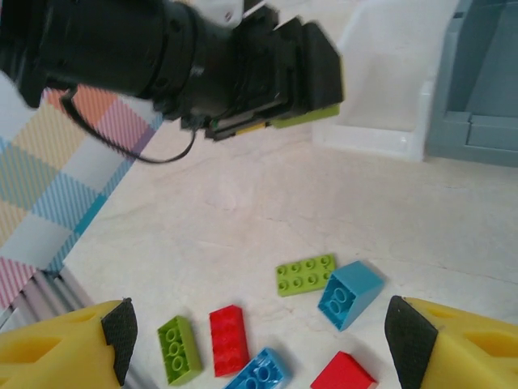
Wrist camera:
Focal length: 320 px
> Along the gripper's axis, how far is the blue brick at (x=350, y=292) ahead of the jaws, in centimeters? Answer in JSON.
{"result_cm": 14.3}
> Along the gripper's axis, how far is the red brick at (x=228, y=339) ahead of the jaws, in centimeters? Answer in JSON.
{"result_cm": 15.6}
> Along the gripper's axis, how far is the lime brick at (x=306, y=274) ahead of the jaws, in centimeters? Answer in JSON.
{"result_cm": 18.8}
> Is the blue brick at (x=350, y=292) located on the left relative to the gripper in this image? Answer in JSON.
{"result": false}
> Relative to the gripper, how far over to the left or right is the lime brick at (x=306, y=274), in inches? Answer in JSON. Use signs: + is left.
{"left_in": -2.0}
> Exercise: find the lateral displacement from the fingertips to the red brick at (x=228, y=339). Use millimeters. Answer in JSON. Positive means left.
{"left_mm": 29}
